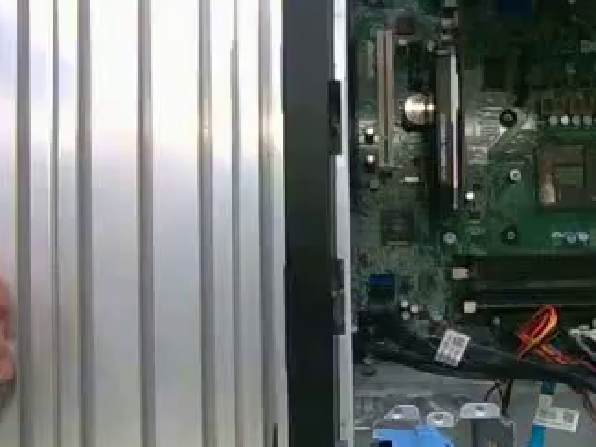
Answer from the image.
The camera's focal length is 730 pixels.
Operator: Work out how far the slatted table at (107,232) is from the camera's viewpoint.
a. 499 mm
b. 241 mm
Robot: a.
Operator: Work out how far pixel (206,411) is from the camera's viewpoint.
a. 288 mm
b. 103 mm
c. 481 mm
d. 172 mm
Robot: c.
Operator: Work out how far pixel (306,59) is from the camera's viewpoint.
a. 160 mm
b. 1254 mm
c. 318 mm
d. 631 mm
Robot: c.
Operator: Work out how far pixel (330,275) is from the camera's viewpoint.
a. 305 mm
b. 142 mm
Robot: a.
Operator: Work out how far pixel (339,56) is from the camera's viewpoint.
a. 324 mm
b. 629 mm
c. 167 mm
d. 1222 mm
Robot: a.
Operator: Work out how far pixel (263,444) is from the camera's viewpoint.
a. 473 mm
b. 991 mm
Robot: a.
